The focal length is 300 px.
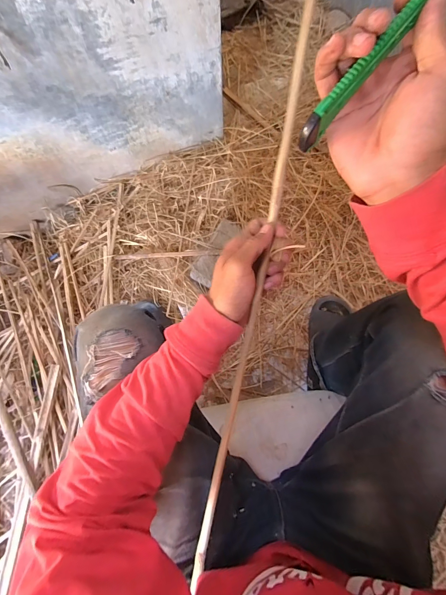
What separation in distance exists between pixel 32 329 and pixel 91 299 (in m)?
0.18

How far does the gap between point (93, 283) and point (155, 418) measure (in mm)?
698

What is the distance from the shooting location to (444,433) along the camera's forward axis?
0.35 m

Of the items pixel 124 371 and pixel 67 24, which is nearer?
pixel 124 371

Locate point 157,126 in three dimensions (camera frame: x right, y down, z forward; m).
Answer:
(-0.185, -0.482, 0.789)

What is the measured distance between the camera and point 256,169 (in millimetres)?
895

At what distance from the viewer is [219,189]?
3.026 ft

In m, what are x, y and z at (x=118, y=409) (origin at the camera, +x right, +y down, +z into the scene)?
(-0.108, 0.113, 0.317)

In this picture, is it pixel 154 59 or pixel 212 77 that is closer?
pixel 154 59

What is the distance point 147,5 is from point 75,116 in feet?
0.91

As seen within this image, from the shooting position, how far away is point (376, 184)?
224mm

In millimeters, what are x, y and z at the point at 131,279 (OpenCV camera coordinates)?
(-281, -61, 906)

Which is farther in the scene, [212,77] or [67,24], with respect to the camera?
[212,77]

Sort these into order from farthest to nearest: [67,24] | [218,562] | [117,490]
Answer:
[67,24]
[218,562]
[117,490]

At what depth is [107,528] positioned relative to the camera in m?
0.30

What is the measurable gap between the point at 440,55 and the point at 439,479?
1.410 ft

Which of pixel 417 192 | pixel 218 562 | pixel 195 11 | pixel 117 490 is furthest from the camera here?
pixel 195 11

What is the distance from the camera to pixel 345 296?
2.854ft

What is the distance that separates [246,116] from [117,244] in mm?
646

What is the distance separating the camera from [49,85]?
0.57m

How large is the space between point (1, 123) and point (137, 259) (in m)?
0.45

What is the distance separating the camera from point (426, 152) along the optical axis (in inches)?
7.58

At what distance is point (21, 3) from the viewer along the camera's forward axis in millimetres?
439
